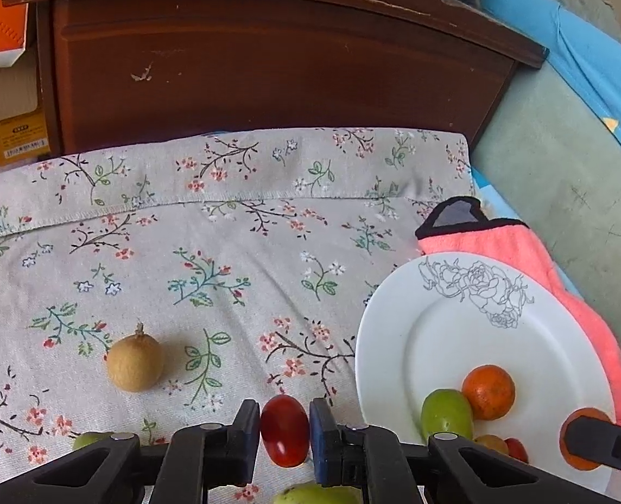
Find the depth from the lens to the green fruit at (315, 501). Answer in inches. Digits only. 5.6
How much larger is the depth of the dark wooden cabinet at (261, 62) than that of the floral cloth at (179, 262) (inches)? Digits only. 1.7
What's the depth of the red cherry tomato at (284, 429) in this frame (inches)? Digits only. 5.2
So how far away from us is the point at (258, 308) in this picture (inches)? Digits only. 8.9
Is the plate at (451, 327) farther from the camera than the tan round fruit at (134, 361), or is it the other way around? plate
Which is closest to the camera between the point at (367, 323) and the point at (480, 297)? point at (367, 323)
